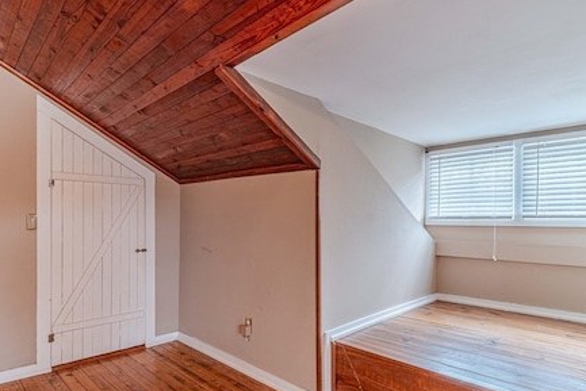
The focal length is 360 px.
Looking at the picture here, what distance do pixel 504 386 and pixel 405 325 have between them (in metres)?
1.06

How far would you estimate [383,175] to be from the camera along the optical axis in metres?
3.45

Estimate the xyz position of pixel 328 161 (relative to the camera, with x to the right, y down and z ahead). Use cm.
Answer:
(23, -23, 271)

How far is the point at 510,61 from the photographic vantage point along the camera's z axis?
2.15m

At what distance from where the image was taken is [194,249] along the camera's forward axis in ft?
11.9

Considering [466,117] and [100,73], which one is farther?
[466,117]

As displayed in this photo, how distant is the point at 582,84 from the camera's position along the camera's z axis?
8.31 ft

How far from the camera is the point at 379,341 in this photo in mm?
2653

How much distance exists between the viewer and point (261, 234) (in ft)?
9.76

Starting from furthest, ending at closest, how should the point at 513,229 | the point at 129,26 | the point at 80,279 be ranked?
the point at 513,229, the point at 80,279, the point at 129,26

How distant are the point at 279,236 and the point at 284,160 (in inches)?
23.4

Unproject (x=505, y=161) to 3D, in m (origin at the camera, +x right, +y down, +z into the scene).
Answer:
(1.99, -0.30, 3.82)

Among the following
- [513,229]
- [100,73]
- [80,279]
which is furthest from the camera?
[513,229]

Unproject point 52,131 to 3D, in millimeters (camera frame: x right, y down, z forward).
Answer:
(-2084, -548, 2892)

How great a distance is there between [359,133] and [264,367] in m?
2.11

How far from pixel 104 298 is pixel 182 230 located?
104 centimetres

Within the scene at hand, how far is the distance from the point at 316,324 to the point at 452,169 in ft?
8.10

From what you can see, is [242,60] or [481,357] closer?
[242,60]

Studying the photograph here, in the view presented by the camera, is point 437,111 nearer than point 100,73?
No

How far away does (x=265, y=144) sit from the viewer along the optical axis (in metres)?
2.61

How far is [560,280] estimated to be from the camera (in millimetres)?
3515

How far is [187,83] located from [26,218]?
1.85 metres

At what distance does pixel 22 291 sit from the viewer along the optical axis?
104 inches
